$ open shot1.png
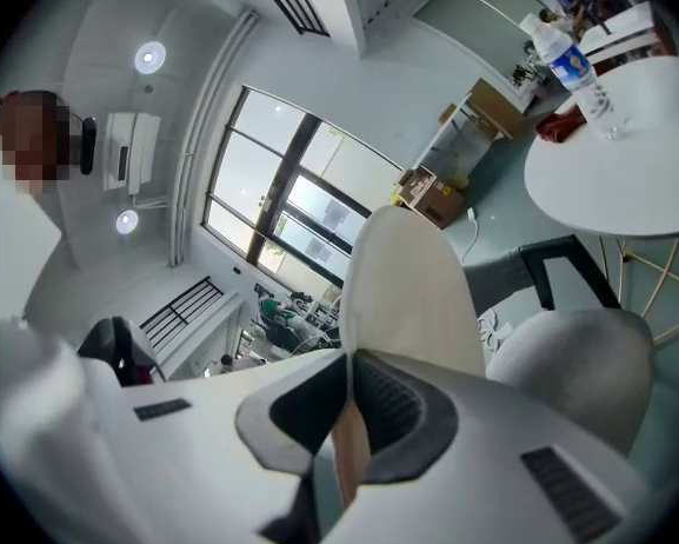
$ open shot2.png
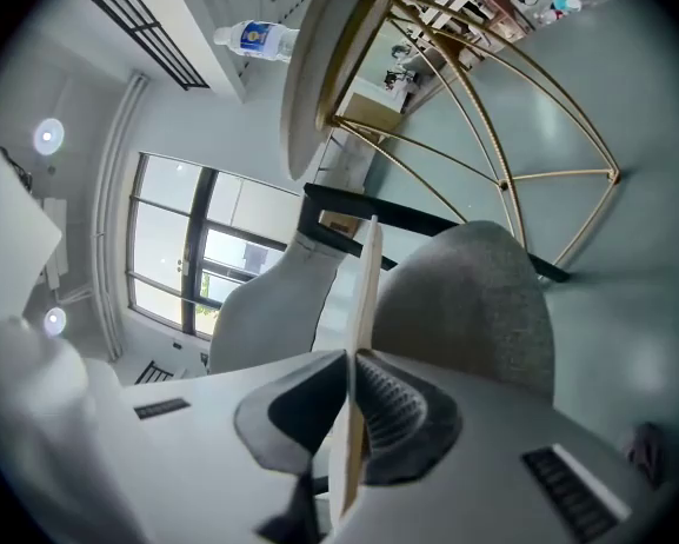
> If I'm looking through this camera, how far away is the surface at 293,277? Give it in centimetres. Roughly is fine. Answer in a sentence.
It's roughly 37 centimetres from the lens.
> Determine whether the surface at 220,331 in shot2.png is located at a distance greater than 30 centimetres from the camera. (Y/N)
Y.
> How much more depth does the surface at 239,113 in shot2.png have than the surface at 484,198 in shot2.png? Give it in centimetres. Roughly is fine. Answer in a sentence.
The surface at 239,113 in shot2.png is 138 centimetres farther back.
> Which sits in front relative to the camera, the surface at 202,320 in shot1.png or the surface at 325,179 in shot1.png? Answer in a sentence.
The surface at 325,179 in shot1.png is the nearer one.
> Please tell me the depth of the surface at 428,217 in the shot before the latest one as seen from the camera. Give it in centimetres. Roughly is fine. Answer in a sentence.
That's 189 centimetres.
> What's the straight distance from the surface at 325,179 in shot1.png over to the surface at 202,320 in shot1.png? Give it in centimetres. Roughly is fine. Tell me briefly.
About 389 centimetres, straight-line.
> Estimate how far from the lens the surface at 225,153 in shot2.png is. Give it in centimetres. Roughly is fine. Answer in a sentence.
That's 216 centimetres.
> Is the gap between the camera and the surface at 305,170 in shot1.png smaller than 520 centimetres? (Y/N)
Y.
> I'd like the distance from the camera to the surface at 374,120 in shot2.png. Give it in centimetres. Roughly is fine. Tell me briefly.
Around 235 centimetres.
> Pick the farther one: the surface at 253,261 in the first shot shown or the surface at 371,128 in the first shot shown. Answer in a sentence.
That would be the surface at 253,261 in the first shot shown.
